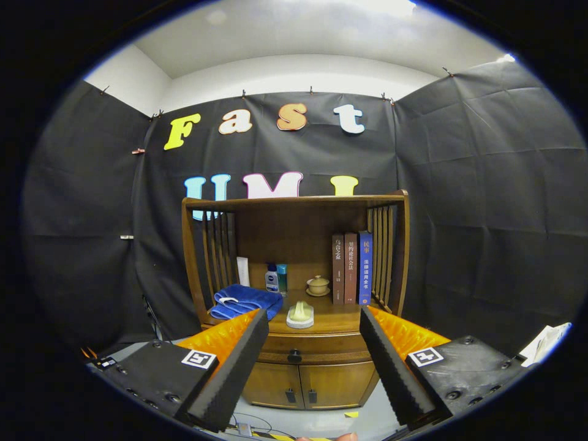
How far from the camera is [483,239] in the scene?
0.56 meters

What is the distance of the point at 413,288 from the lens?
0.95m

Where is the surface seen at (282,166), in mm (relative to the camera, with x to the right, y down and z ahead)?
(-73, -369, 1167)

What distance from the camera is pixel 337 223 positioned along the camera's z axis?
0.76m

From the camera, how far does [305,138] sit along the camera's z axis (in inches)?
47.14

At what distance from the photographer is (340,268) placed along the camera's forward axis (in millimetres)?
600

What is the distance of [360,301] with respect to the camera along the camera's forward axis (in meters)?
0.57

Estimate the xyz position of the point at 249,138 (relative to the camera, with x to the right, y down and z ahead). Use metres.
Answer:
(-0.304, -0.622, 1.203)

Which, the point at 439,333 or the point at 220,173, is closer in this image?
the point at 439,333

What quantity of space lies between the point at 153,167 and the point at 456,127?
6.451ft

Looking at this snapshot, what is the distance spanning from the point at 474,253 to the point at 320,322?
2.440 feet

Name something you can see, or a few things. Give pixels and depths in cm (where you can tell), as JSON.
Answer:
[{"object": "countertop", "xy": [334, 318], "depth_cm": 50.1}, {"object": "small blue-and-white bottle", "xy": [272, 279], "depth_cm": 73.0}, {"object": "brown wooden cabinet", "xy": [309, 382]}, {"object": "pale cream lidded dish", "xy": [318, 286], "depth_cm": 66.9}, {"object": "small dark round knob", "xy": [295, 354], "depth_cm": 40.1}, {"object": "folded blue towel", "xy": [245, 301], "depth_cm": 52.4}]

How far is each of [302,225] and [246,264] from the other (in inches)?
10.89

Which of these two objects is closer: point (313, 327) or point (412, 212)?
point (313, 327)

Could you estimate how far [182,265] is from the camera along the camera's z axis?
3.789 feet

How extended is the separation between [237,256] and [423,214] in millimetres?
986

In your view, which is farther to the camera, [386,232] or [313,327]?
[386,232]

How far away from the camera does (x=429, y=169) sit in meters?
0.92
